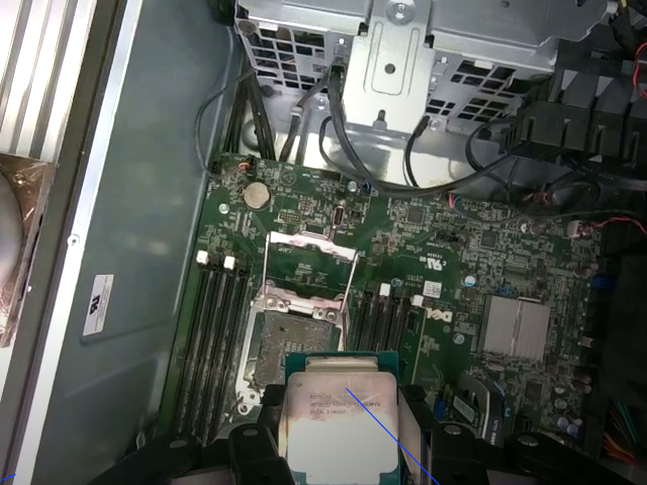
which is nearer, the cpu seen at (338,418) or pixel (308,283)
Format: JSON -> {"estimate": "cpu seen at (338,418)"}
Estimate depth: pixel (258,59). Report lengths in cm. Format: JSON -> {"estimate_cm": 28.6}
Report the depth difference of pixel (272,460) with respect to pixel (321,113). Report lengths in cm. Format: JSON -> {"estimate_cm": -23.3}
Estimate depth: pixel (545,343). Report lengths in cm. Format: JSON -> {"estimate_cm": 29.7}
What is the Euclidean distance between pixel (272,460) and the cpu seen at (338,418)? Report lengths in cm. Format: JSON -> {"estimate_cm": 6.0}
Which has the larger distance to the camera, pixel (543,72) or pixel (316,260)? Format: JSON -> {"estimate": "pixel (316,260)"}
